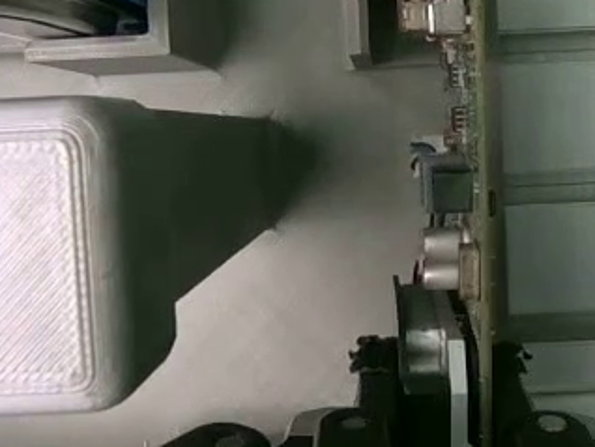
What's the z-distance of the spot at [371, 318] from the camera, in centimeters?

Approximately 21.0 centimetres.

Range to the spot at [451, 369], in centimeters?

12.9 centimetres, roughly.

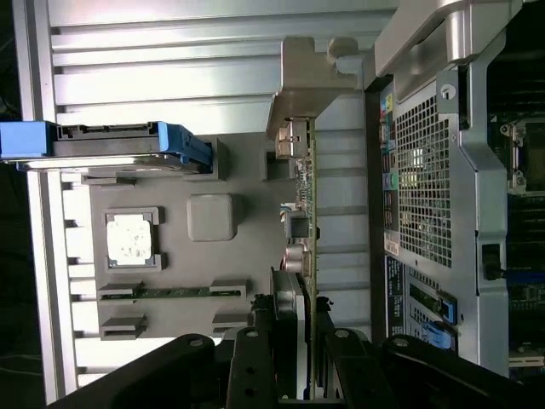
What's the z-distance of the spot at [48, 348] from the camera, in centimeters?

Approximately 36.1 centimetres.

Range to the spot at [44, 355], in centimeters?

36.2 centimetres, roughly.

